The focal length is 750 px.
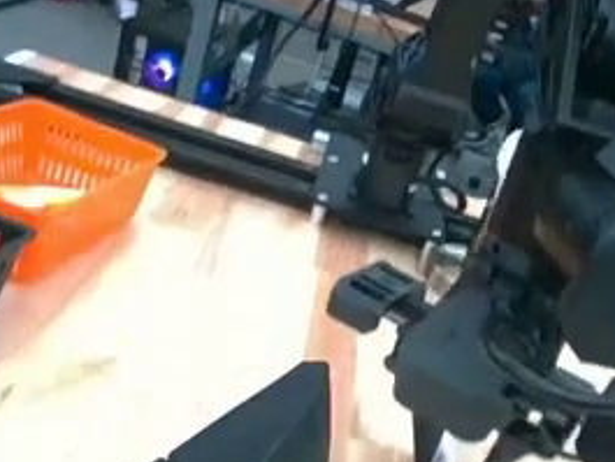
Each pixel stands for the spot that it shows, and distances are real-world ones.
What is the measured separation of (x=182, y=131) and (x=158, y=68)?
190.3cm

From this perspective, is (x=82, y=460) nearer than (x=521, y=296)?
No

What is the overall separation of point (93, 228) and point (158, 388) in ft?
0.48

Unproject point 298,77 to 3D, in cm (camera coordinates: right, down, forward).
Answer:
(-2.6, -66.9, 337.8)

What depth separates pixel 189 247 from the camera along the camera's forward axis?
23.07 inches

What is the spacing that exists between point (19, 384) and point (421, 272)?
13.81 inches

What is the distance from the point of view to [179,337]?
47.8 cm

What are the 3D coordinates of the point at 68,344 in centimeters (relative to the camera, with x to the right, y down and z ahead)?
(-13.2, 6.5, 44.4)

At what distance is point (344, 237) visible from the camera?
26.50 inches

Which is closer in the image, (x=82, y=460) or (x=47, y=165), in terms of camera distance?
(x=82, y=460)

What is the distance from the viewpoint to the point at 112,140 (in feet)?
1.95

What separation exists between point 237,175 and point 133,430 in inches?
13.56

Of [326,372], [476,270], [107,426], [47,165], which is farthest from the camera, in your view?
[47,165]

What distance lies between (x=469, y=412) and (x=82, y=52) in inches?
140.88

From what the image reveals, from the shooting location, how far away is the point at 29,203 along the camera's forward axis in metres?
0.54

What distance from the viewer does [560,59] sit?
0.970 ft

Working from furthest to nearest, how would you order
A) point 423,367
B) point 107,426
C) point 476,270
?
point 107,426, point 476,270, point 423,367

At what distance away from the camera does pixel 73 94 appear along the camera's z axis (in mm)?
753

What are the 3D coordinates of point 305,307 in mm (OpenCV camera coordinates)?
(0, 56, 549)

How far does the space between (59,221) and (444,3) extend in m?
0.32

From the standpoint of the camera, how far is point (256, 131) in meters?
0.86

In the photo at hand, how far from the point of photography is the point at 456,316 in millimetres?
334

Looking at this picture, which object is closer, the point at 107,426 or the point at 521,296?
the point at 521,296
